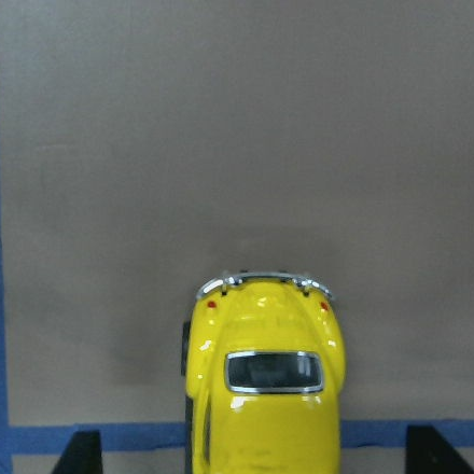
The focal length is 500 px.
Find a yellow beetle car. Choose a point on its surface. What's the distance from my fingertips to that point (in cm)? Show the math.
Where the fingertips would meet: at (250, 439), depth ≈ 16.0 cm
Yellow beetle car: at (262, 342), depth ≈ 13.9 cm
Ahead = object depth - fingertip depth = 13.9 - 16.0 = -2.1 cm
Right of the fingertips ≈ 0.2 cm
Down from the fingertips ≈ -3.4 cm
Distance = √(ahead² + right² + down²) = √((-2.1)² + 0.2² + (-3.4)²) = 4.0 cm
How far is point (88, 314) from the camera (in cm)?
16.2
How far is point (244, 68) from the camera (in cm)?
15.4
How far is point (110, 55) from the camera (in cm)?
15.2
